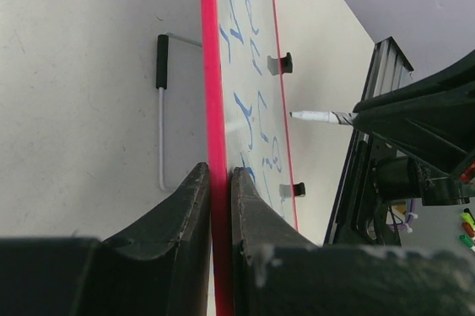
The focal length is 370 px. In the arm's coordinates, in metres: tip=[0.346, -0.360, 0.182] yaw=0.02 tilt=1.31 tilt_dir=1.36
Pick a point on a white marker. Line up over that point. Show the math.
White marker: pixel (337, 118)
Going straight down, the gripper lands at: (80, 210)
Offset right in the picture ≈ 0.137 m
Offset up in the picture ≈ 0.070 m
Picture right, in the arm's axes = (cos(yaw), sin(yaw)) = (cos(0.02), sin(0.02)) = (1.000, 0.020)
Picture up, in the arm's axes = (-sin(yaw), cos(yaw)) = (-0.020, 1.000)
Move = offset right × picture right + offset up × picture up = 0.137 × (1.000, 0.020) + 0.070 × (-0.020, 1.000) = (0.136, 0.073) m
Goal = tip + move = (0.346, -0.360) + (0.136, 0.073) = (0.482, -0.287) m
Distance to move = √(0.136² + 0.073²) = 0.154 m
Lined up before the move (within 0.02 m)? 0.154 ≥ 0.02, so no
